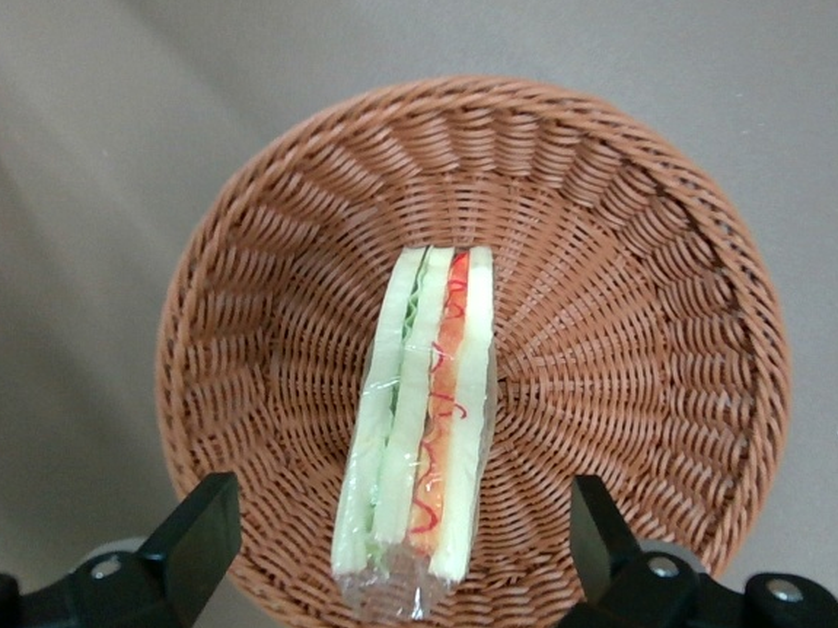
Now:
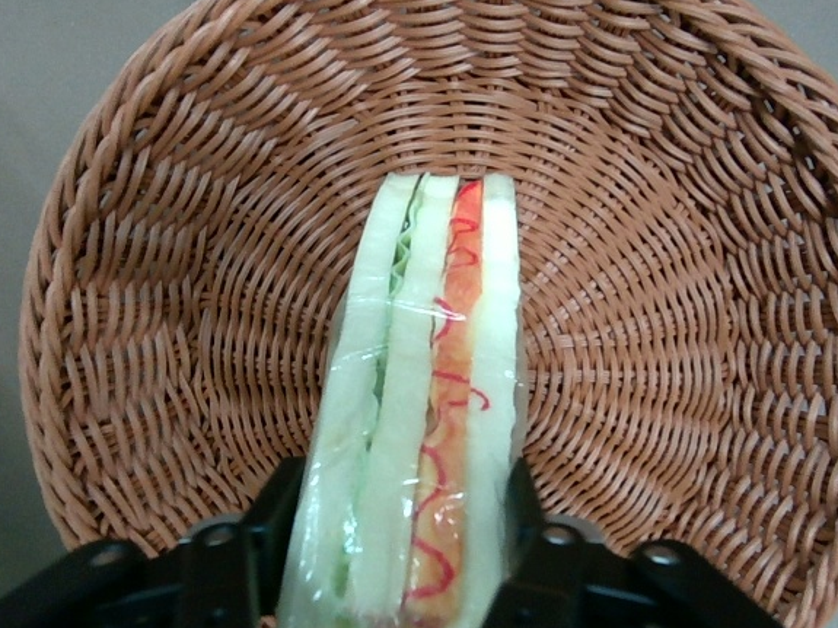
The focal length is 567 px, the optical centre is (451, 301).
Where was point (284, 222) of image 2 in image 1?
[329, 284]
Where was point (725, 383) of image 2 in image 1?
[663, 385]
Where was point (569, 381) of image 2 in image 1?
[543, 390]
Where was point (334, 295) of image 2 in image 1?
[367, 336]
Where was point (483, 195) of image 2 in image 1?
[469, 264]
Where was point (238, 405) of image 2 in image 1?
[301, 420]
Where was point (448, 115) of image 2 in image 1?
[444, 201]
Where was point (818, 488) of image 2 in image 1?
[726, 459]
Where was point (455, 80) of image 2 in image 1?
[448, 175]
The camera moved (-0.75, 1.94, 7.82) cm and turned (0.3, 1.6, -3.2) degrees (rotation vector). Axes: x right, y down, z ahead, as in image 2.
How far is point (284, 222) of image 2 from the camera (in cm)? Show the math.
Match in image 1: (329, 284)
Lens distortion: small
Without the rotation = (329, 284) rotated by (-0.3, -1.6, 3.2) degrees = (313, 280)
Parallax in y = 280 - 222 = 58 px
Pixels from centre = 280 - 301 = -21 px
Depth = (focal length * move down - pixels from centre * move ahead) / parallax = (567 * 1.94 - (-21) * 7.82) / 58 = (1099.98 - (-164.22)) / 58 = 1264.2 / 58 = 21.8 cm
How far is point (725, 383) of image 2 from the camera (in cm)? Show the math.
Match in image 1: (663, 385)
Lens distortion: small
Without the rotation = (663, 385) rotated by (-0.3, -1.6, 3.2) degrees = (640, 398)
Parallax in x = 640 - 725 = -85 px
Pixels from centre = 640 - 451 = 189 px
Depth = (focal length * move right - pixels from centre * move ahead) / parallax = (567 * (-0.75) - 189 * 7.82) / (-85) = (-425.25 - 1477.98) / (-85) = -1903.23 / (-85) = 22.4 cm
